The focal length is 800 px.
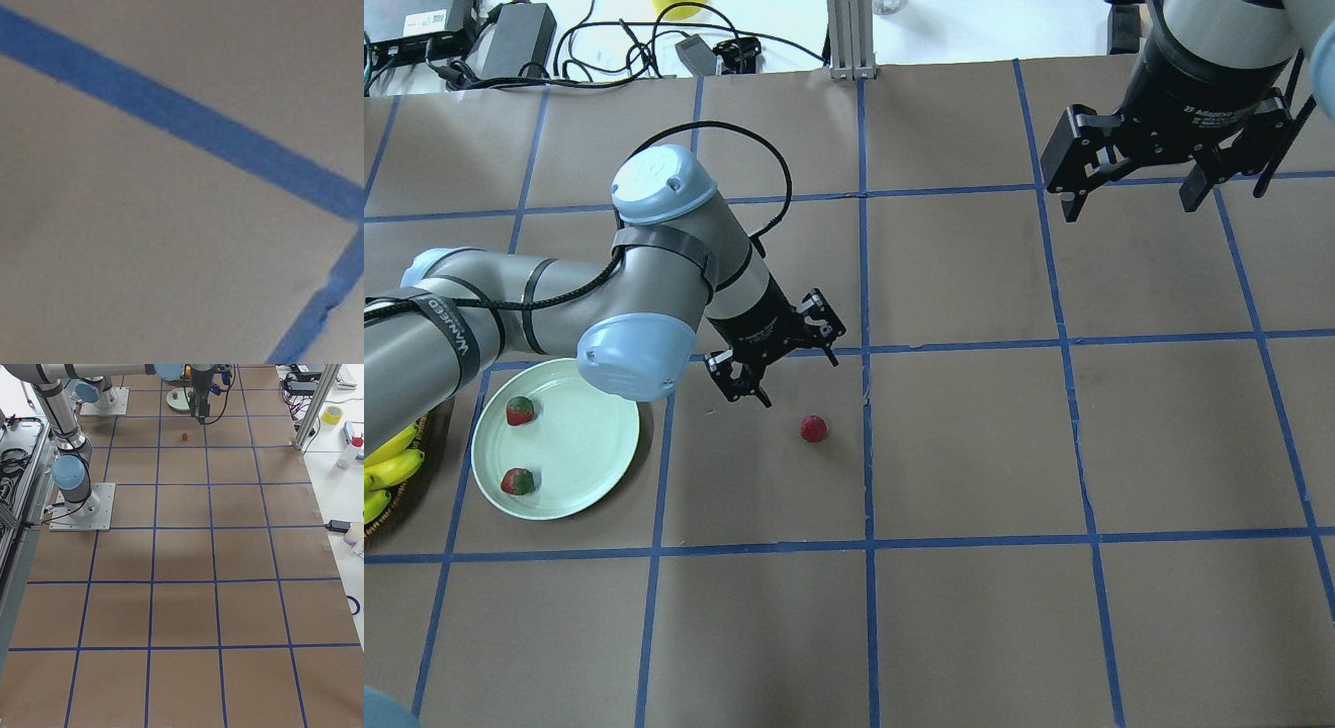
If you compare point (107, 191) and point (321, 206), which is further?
point (321, 206)

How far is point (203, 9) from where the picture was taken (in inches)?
7.54

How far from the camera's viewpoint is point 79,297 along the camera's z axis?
0.693 feet

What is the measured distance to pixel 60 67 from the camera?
0.19m

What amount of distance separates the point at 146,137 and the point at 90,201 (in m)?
0.02

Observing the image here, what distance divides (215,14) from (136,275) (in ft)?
0.23

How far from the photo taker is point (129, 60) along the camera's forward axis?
19.0 cm

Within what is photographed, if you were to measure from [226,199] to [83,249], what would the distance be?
3.9cm

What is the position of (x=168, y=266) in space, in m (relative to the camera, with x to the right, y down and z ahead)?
(-0.003, 0.023, 0.216)

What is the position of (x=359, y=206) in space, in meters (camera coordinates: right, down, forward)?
(0.047, 0.007, 0.227)

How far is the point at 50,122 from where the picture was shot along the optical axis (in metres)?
0.19

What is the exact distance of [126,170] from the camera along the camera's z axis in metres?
0.20

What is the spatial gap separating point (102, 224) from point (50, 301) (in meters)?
0.03

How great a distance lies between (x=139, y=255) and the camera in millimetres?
212

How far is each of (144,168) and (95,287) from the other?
0.04 meters

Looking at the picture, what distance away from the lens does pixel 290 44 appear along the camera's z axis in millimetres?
202

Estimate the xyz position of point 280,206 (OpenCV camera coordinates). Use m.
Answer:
(0.026, 0.007, 0.219)

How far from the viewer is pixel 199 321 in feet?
0.74

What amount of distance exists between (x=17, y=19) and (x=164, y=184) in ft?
0.18
